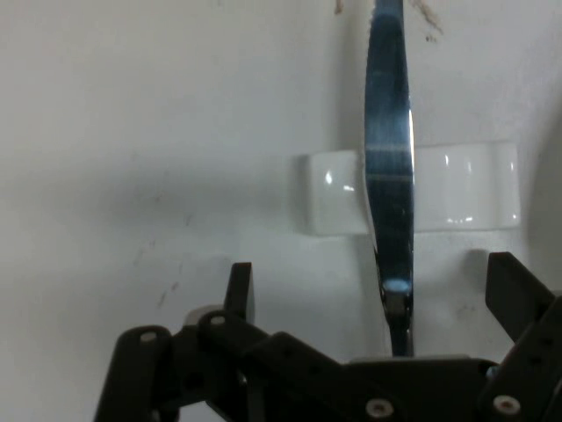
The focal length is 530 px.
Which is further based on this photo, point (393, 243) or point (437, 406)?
point (393, 243)

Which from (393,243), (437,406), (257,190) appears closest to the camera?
(437,406)

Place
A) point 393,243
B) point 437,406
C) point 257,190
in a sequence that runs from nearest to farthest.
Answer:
1. point 437,406
2. point 393,243
3. point 257,190

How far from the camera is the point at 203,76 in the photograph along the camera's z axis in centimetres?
21.5

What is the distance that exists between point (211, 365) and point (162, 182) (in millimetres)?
103

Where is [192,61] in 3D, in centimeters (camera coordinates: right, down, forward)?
(-3.6, -6.0, 21.5)

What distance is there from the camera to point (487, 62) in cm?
20.4

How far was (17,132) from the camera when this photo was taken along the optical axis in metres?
0.22

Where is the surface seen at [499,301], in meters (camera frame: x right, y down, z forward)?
(0.071, 0.029, 0.174)

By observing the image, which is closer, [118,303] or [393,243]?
[393,243]

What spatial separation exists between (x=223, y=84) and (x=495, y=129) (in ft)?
0.35

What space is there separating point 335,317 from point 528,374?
111 mm

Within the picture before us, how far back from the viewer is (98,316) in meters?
0.22

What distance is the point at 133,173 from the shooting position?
21.7cm

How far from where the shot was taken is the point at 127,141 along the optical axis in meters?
0.22

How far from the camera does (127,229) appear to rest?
0.22 metres

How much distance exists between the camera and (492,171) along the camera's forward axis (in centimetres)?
18.6

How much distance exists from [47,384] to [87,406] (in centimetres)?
1.9

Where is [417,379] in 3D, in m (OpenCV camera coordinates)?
(0.028, 0.034, 0.108)

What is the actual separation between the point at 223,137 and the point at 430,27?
0.298 ft

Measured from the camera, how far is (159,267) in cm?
21.5

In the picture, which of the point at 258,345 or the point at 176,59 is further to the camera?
the point at 176,59

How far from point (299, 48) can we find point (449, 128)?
0.07 m
